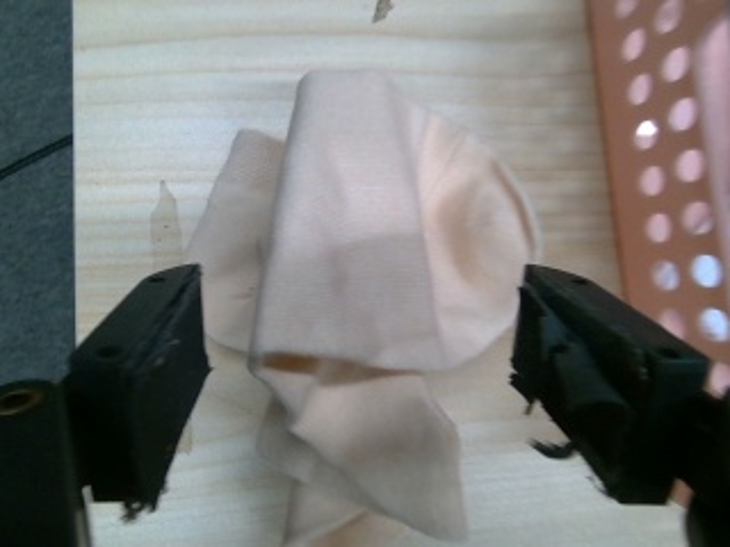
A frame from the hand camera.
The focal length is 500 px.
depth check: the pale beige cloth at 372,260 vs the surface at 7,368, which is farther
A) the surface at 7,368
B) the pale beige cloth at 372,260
A) the surface at 7,368
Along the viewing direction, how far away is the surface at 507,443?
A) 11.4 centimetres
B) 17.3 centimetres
B) 17.3 centimetres
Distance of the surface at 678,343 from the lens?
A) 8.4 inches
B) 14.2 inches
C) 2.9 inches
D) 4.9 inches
C) 2.9 inches
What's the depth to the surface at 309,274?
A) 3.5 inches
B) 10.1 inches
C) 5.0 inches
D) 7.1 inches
C) 5.0 inches
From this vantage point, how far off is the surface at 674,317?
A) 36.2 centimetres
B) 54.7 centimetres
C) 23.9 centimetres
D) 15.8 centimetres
D) 15.8 centimetres
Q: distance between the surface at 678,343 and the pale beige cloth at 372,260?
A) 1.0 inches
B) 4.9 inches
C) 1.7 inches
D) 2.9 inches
D) 2.9 inches
